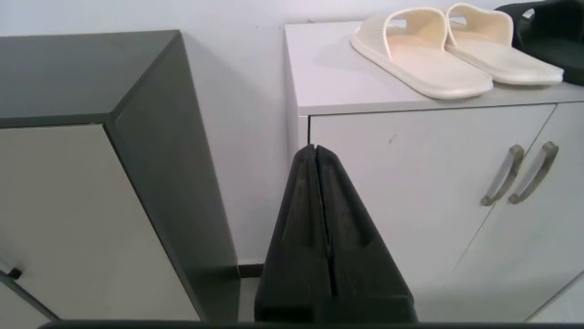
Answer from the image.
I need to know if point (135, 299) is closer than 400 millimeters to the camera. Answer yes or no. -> no
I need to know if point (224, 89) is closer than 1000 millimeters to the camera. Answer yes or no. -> yes
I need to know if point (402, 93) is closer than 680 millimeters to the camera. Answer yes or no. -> yes
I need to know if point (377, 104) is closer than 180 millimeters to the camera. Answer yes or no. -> no
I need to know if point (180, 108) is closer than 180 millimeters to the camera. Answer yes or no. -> no
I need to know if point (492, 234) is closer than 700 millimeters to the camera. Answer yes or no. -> yes
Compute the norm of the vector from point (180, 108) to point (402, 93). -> About 317 millimeters, straight-line.
